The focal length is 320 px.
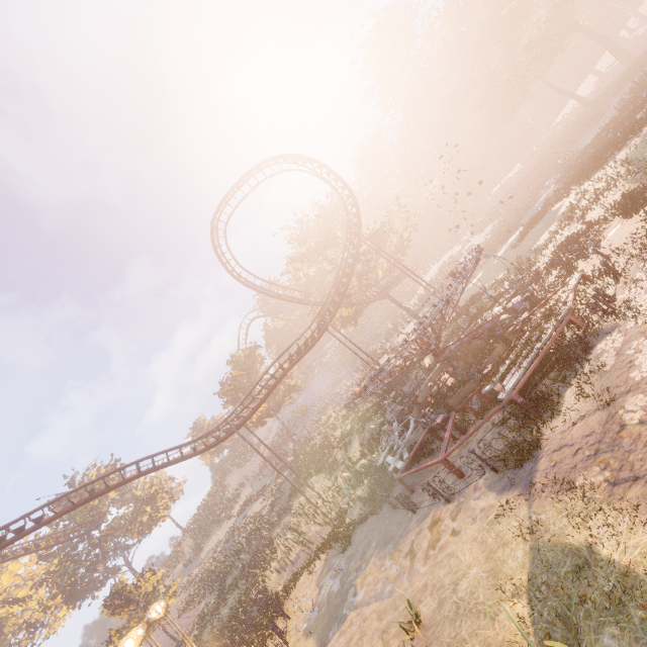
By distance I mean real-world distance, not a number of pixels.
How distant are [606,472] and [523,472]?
218 centimetres

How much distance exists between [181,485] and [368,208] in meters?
66.3

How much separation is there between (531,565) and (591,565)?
1.14 m

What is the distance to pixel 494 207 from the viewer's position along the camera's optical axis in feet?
168

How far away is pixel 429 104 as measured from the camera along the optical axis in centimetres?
5891

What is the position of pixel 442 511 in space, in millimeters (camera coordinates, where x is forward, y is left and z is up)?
(10289, -3778, -5964)

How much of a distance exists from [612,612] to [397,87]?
78.0 m

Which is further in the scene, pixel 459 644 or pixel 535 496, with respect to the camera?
pixel 535 496

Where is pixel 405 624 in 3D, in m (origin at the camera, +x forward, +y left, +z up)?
(7.37, -1.88, -6.85)

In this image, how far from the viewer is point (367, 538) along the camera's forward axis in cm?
1377

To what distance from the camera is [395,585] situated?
9578 mm

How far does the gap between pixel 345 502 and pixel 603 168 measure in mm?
27086

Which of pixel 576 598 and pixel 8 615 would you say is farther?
pixel 8 615

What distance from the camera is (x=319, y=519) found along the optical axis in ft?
71.7

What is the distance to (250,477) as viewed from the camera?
5391cm

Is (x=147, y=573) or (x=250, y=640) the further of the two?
(x=147, y=573)

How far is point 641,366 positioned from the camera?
22.9 ft

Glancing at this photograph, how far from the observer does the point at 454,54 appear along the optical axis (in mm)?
57188

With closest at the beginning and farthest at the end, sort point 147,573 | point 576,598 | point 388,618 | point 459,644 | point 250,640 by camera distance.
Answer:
point 576,598 < point 459,644 < point 388,618 < point 250,640 < point 147,573

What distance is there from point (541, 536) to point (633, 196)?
15450 millimetres

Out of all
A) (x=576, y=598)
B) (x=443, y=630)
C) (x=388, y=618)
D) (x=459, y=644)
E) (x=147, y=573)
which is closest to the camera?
(x=576, y=598)

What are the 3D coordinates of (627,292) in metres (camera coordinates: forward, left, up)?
(9.45, -8.87, 0.90)

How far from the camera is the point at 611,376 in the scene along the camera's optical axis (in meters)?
7.61
